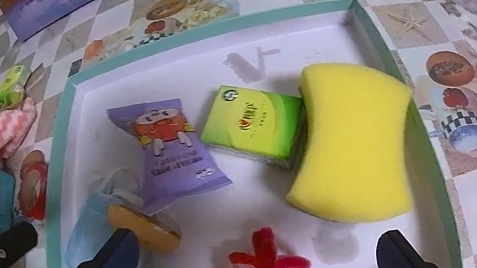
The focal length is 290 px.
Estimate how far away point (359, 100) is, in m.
0.165
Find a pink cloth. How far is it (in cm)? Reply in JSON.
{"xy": [7, 140], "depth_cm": 23.5}
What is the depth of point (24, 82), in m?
0.311
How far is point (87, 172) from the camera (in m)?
0.230
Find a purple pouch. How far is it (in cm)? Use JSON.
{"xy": [178, 164], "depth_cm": 18.6}
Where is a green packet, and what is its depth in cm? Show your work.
Pixel: (254, 124)
Edge pixels: (210, 110), (300, 134)
Apparent size = sqrt((300 - 210)^2 + (134 - 110)^2) = 93 px
Actual size ≈ 6.4 cm
Distance = focal length * actual size / apparent size = 290 * 6.4 / 93 = 20.0 cm
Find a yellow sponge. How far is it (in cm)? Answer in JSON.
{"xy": [352, 170], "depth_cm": 15.5}
